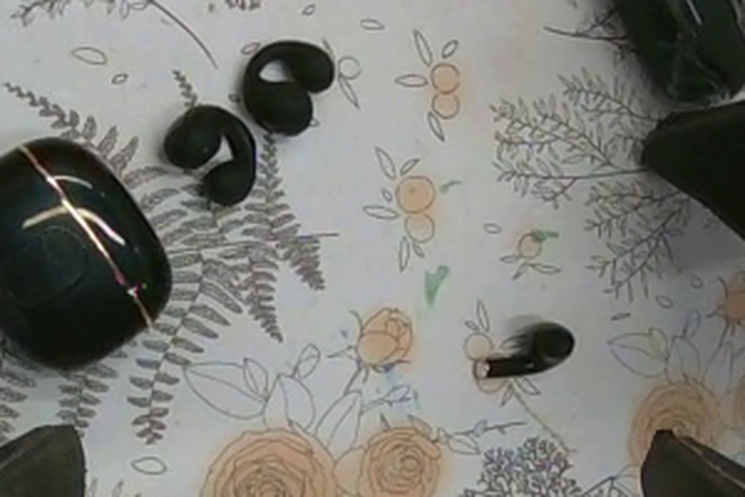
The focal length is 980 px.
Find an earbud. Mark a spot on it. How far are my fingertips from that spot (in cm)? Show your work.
Where the fingertips would meet: at (363, 455), depth ≈ 14.9 cm
Earbud: at (279, 105), depth ≈ 26.2 cm
Ahead = object depth - fingertip depth = 26.2 - 14.9 = 11.3 cm
Right of the fingertips ≈ -2.4 cm
Down from the fingertips ≈ -8.0 cm
Distance = √(ahead² + right² + down²) = √(11.3² + (-2.4)² + (-8.0)²) = 14.1 cm
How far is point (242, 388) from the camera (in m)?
0.273
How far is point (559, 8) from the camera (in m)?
0.310
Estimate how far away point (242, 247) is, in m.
0.271
